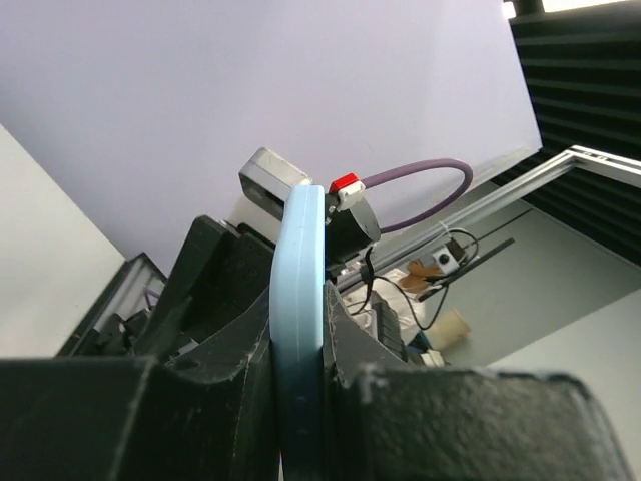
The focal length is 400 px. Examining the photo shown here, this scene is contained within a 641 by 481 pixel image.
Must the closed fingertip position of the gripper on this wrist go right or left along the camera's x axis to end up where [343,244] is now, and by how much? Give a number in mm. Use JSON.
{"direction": "right", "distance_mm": 25}

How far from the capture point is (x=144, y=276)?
0.820 meters

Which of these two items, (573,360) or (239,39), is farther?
(573,360)

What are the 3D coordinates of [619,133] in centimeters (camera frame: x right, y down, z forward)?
(185.0, -68.3, 239.0)

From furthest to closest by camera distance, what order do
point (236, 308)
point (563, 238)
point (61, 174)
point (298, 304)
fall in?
point (563, 238)
point (61, 174)
point (236, 308)
point (298, 304)

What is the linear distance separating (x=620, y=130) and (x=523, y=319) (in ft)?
4.412

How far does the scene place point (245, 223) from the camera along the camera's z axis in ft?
0.897

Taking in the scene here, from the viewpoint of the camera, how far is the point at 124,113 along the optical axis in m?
0.726

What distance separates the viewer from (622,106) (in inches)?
89.26

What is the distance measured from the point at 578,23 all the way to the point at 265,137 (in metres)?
2.406

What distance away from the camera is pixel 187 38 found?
2.284 ft

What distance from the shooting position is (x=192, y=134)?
2.511ft

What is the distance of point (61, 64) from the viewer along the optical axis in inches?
26.60

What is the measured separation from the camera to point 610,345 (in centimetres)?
233.7

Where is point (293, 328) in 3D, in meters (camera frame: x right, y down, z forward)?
(-0.006, 0.019, 0.090)

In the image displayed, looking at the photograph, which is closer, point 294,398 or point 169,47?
point 294,398

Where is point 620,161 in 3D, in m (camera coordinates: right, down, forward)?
(0.553, -0.152, 0.712)

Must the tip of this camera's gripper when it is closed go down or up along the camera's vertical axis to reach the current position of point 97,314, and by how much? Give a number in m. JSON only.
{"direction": "down", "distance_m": 0.095}

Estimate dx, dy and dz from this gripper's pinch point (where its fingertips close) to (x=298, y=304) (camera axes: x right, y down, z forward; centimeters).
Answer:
(0.1, -0.4, -5.9)

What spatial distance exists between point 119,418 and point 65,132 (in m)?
0.852

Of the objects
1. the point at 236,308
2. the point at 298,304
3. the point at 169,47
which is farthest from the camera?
the point at 169,47

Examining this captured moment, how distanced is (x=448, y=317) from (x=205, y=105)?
8.557ft

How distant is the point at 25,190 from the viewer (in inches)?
24.86

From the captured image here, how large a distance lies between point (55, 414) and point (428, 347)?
297.0 cm

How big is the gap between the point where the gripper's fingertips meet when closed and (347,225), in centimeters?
16.2

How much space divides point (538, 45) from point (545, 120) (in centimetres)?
57.5

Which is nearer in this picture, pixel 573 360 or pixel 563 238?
pixel 573 360
